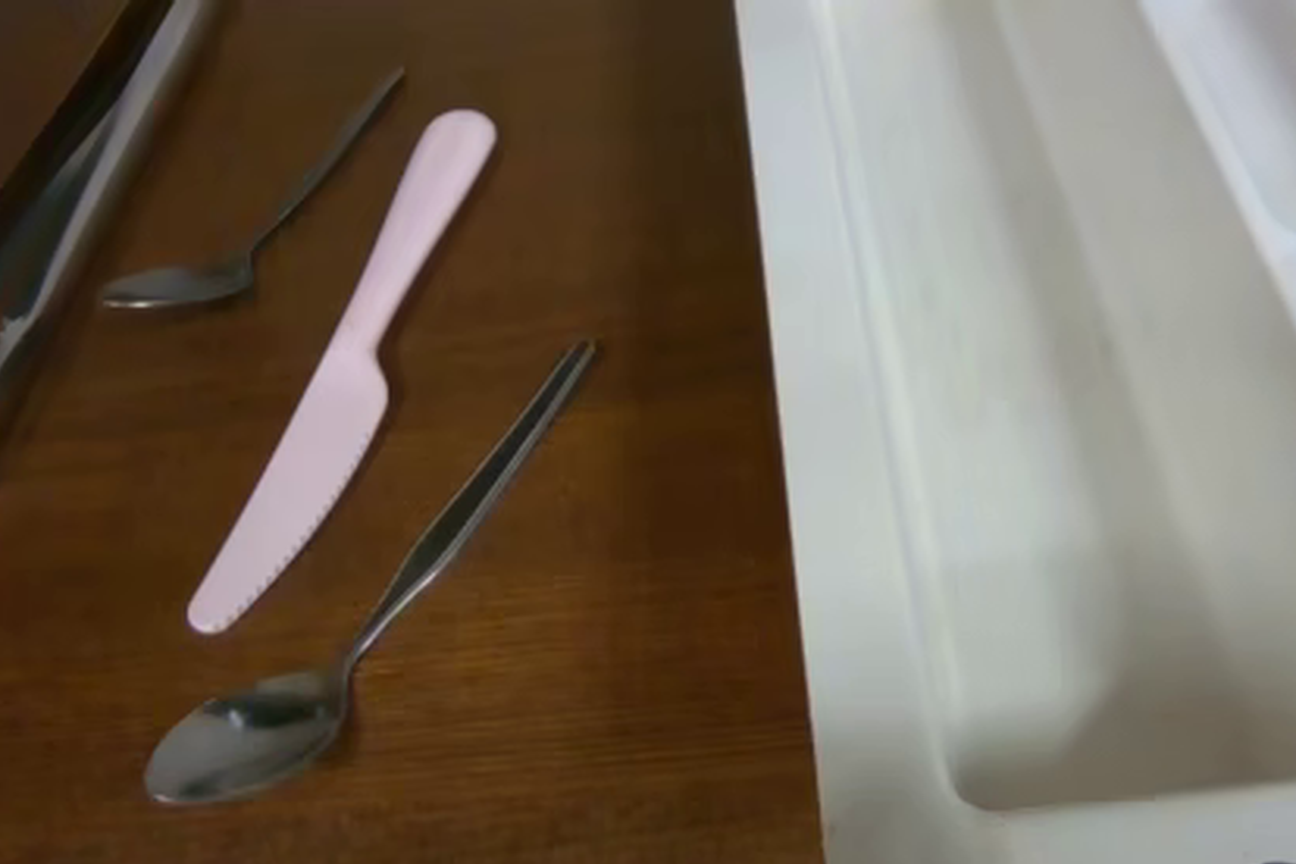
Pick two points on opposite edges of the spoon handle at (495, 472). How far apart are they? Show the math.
Physical span ≈ 9.8 cm
Edges: (344, 667), (594, 345)
Apparent span = √((594 - 344)² + (667 - 345)²) = 408 px
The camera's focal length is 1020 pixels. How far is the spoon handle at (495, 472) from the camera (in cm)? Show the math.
Depth = focal length · physical span / apparent span = 1020 · 9.8 / 408 = 24.5 cm
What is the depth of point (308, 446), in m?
0.25
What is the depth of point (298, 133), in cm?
32.1
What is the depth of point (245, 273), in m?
0.29
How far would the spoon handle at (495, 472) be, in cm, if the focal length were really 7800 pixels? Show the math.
Depth = focal length · physical span / apparent span = 7800 · 9.8 / 408 = 187.4 cm
